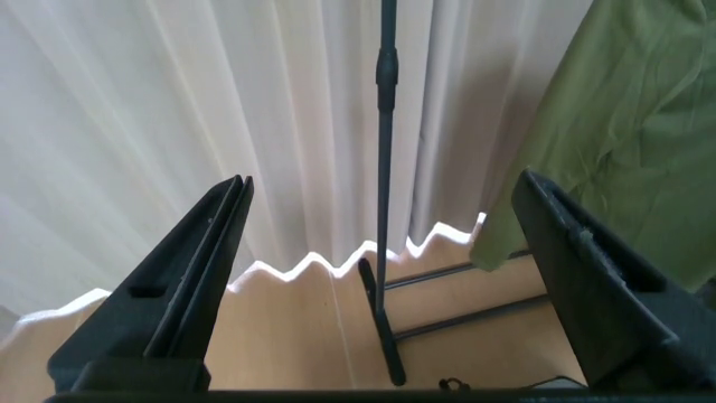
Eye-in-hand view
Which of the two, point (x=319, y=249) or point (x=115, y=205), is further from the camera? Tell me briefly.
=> The more distant is point (x=319, y=249).
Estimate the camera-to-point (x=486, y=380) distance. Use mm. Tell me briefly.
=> Around 1004 millimeters.
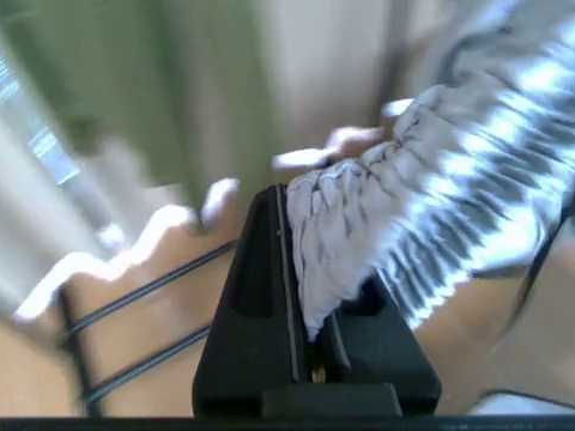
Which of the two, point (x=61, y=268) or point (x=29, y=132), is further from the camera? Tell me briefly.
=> The more distant is point (x=61, y=268).
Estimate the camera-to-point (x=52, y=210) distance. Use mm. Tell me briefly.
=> Around 782 millimeters.
